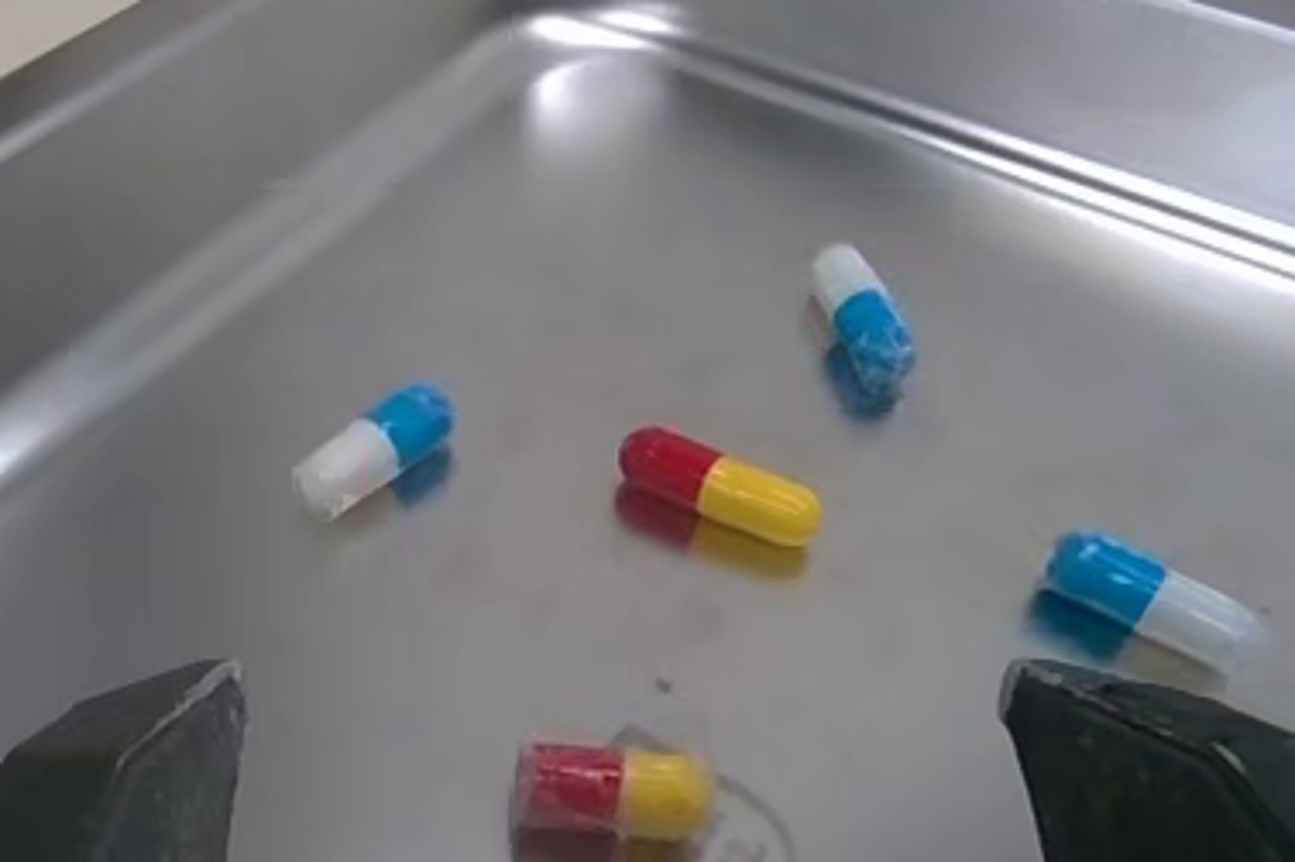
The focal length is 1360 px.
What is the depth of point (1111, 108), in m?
0.192
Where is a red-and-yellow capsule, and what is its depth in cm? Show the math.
Position in the image: (736, 496)
Endpoints: (621, 447), (818, 528)
Span in pixels = sqrt((818 - 621)**2 + (528 - 447)**2) = 213 px
True span ~ 2.3 cm
Distance = focal length * true span / span in pixels = 1360 * 2.3 / 213 = 14.7 cm
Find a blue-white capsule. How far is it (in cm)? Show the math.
Position in the image: (1097, 571)
Endpoints: (1053, 549), (1253, 649)
Span in pixels = sqrt((1253 - 1053)**2 + (649 - 549)**2) = 224 px
True span ~ 2.1 cm
Distance = focal length * true span / span in pixels = 1360 * 2.1 / 224 = 12.8 cm
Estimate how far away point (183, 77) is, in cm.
17.0
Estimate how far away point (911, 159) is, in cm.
19.6
